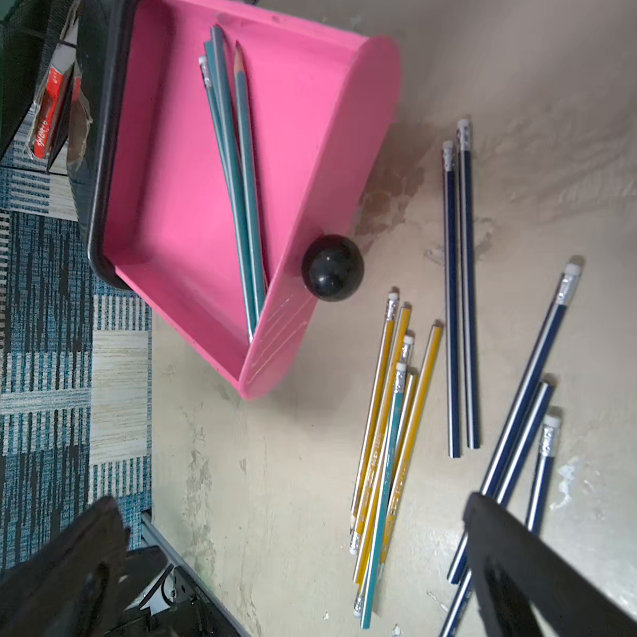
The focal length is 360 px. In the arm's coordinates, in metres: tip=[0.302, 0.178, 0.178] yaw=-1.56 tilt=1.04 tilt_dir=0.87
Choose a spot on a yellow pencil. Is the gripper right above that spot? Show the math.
Yellow pencil: at (435, 333)
Where the gripper would land: (533, 444)
Gap right in the image ≈ -0.052 m
Gap up in the image ≈ 0.060 m
Image right, in the arm's axes = (cos(yaw), sin(yaw)) = (cos(-1.56), sin(-1.56)) = (0.011, -1.000)
Image up, in the arm's axes = (-sin(yaw), cos(yaw)) = (1.000, 0.011)
Move = gap right × image right + gap up × image up = -0.052 × (0.011, -1.000) + 0.060 × (1.000, 0.011) = (0.059, 0.053) m
Goal = tip + move = (0.302, 0.178) + (0.059, 0.053) = (0.361, 0.231) m
Length of the move = √(0.059² + 0.053²) = 0.079 m
Lined up (within 0.02 m)? 0.079 ≥ 0.02, so no
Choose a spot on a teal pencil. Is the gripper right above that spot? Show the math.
Teal pencil: at (247, 160)
Where the gripper would land: (533, 444)
Gap right in the image ≈ -0.098 m
Gap up in the image ≈ 0.153 m
Image right, in the arm's axes = (cos(yaw), sin(yaw)) = (cos(-1.56), sin(-1.56)) = (0.011, -1.000)
Image up, in the arm's axes = (-sin(yaw), cos(yaw)) = (1.000, 0.011)
Move = gap right × image right + gap up × image up = -0.098 × (0.011, -1.000) + 0.153 × (1.000, 0.011) = (0.152, 0.100) m
Goal = tip + move = (0.302, 0.178) + (0.152, 0.100) = (0.454, 0.278) m
Length of the move = √(0.152² + 0.100²) = 0.182 m
Lined up (within 0.02 m)? 0.182 ≥ 0.02, so no
